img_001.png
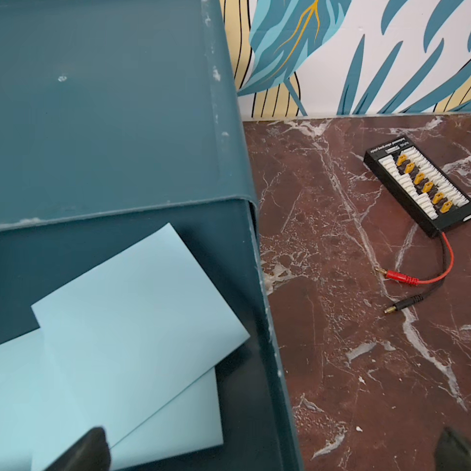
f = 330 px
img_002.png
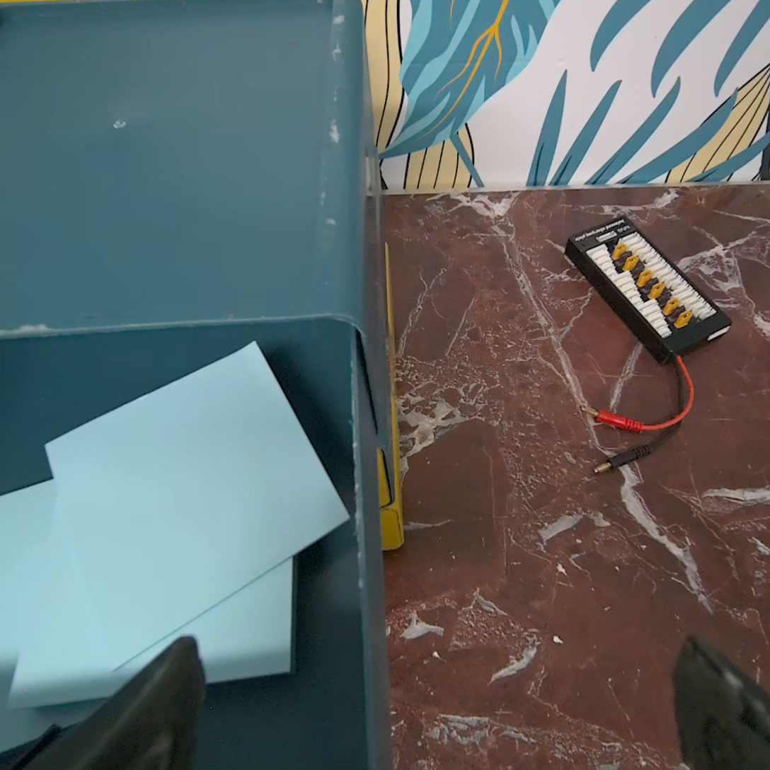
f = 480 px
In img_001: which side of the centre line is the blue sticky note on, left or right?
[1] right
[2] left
[2]
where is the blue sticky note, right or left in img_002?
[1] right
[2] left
[2]
